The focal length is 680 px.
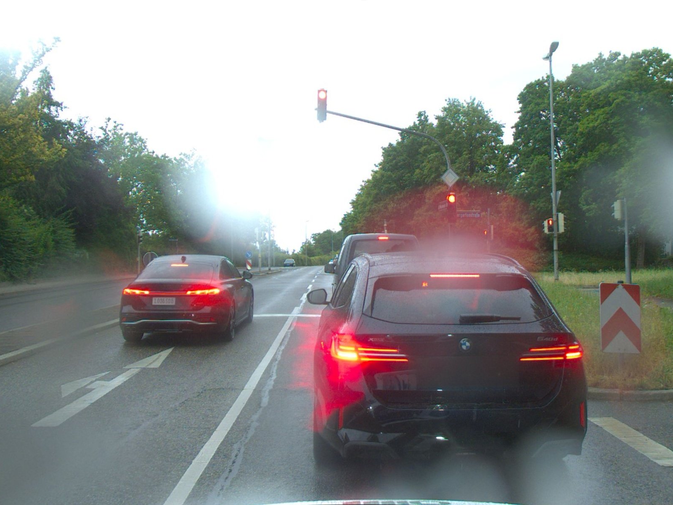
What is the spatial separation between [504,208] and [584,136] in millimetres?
10549

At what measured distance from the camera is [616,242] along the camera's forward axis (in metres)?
49.0

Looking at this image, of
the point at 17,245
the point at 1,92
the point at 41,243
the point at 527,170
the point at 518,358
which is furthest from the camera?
the point at 527,170

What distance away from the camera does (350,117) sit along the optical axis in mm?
19645

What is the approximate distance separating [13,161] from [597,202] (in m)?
37.5

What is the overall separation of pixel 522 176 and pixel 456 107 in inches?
575

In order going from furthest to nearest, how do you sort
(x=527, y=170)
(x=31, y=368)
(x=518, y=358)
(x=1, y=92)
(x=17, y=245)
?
(x=527, y=170) > (x=17, y=245) > (x=1, y=92) > (x=31, y=368) > (x=518, y=358)

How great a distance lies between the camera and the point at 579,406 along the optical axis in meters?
4.13

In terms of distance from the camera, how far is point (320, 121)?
63.0ft

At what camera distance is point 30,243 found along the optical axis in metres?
32.7

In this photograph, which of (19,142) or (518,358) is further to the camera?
(19,142)

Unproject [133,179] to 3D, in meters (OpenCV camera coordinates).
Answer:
(-20.63, -7.09, 69.78)

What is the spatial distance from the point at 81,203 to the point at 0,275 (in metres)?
9.73

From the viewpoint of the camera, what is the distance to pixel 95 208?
1600 inches

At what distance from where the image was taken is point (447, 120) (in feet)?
199

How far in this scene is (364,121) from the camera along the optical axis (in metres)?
19.7

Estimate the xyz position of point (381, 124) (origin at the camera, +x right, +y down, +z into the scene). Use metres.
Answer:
(1.33, -3.57, 19.81)

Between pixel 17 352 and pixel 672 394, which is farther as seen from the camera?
pixel 17 352

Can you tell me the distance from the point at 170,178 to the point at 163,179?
2.80 metres

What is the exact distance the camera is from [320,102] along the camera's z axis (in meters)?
19.1

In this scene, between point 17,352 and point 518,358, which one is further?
point 17,352

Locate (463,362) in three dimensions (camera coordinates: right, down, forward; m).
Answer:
(0.77, 0.63, 4.08)

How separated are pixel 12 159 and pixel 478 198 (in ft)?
128
